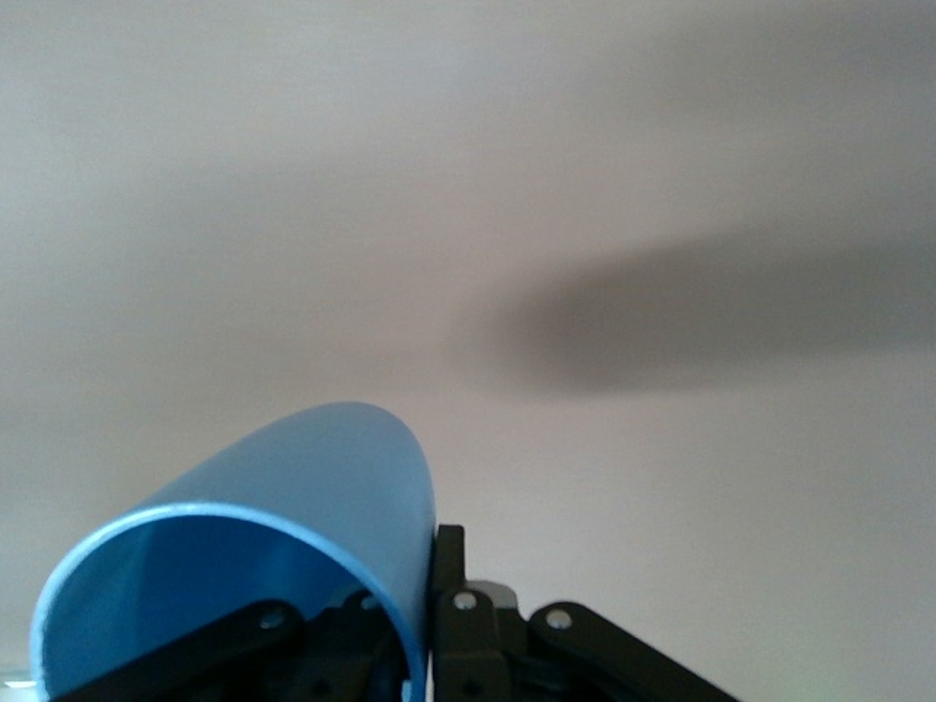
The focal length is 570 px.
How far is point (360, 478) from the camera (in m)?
0.136
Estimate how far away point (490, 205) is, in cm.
26.5
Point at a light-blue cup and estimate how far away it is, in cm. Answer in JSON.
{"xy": [310, 512], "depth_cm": 11.1}
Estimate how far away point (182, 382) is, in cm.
37.6
